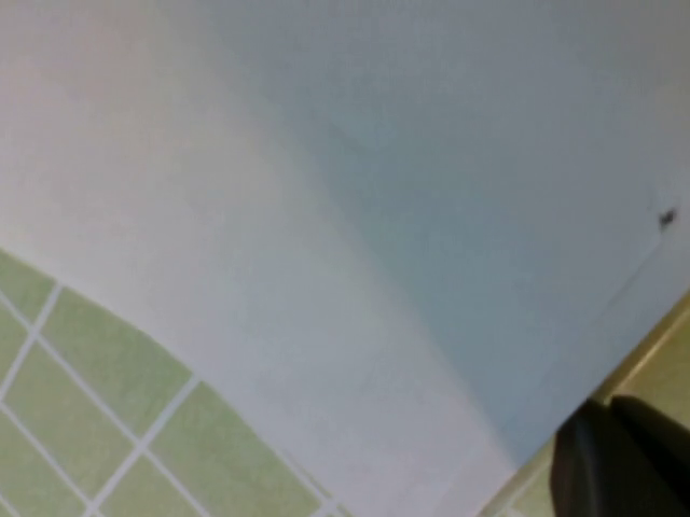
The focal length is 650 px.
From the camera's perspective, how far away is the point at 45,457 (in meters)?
0.216

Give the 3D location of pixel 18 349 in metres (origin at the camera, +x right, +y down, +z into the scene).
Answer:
(-0.101, 0.024, 0.206)

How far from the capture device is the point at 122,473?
0.202 m

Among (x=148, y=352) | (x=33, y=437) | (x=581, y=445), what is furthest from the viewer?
(x=33, y=437)

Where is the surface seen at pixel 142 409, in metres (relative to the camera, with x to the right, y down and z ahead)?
(-0.057, 0.040, 0.189)

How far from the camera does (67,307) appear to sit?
19.2 centimetres

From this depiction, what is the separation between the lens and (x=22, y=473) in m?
0.226

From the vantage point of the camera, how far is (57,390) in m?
0.203

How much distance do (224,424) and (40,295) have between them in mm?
70

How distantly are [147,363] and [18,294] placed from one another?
50 millimetres

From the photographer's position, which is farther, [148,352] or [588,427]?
[148,352]

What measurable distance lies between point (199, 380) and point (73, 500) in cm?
7.8

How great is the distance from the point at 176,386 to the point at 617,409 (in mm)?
117

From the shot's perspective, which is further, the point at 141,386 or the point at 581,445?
the point at 141,386

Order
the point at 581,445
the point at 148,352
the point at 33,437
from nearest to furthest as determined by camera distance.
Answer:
the point at 581,445, the point at 148,352, the point at 33,437

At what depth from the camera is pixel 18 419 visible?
216 mm

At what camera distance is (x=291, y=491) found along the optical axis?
6.89 inches

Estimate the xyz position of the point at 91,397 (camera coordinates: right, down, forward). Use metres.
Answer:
(-0.075, 0.038, 0.197)

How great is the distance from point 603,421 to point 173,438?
0.124m

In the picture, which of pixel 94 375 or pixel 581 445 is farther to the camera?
pixel 94 375

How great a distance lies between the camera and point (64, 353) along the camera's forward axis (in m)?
0.197

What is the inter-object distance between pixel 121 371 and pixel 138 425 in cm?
1.7

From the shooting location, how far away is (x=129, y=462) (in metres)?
0.199
